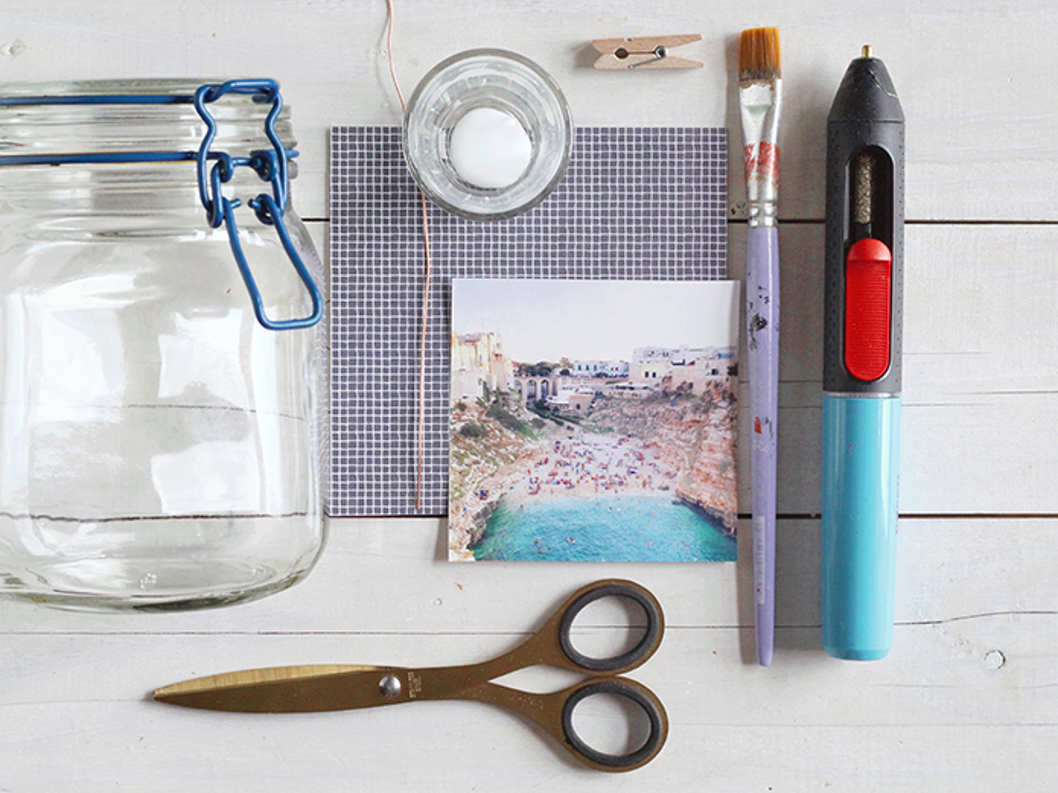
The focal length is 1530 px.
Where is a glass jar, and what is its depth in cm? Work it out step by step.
Position in the image: (137, 350)
Edge pixels: (128, 81), (146, 606)
Apparent span = √((146 - 128)² + (606 - 81)²) = 525 px
True span ≈ 16.0 cm
Depth = focal length · true span / apparent span = 1530 · 16.0 / 525 = 46.6 cm
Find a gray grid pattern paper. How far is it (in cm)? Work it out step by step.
Position in the image: (551, 239)
Edge pixels: (332, 388), (722, 130)
Apparent span = √((722 - 332)² + (388 - 130)²) = 468 px
True span ≈ 15.2 cm
Depth = focal length · true span / apparent span = 1530 · 15.2 / 468 = 49.7 cm
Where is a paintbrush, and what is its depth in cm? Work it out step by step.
Position in the image: (763, 308)
Edge pixels: (758, 29), (763, 664)
Apparent span = √((763 - 758)² + (664 - 29)²) = 635 px
True span ≈ 20.3 cm
Depth = focal length · true span / apparent span = 1530 · 20.3 / 635 = 48.9 cm
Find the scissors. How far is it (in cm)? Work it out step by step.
Position in the image: (465, 681)
Edge pixels: (154, 694), (652, 653)
Apparent span = √((652 - 154)² + (694 - 653)²) = 500 px
True span ≈ 16.2 cm
Depth = focal length · true span / apparent span = 1530 · 16.2 / 500 = 49.6 cm
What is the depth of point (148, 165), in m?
0.444
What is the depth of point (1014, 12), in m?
0.502
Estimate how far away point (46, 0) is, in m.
0.494
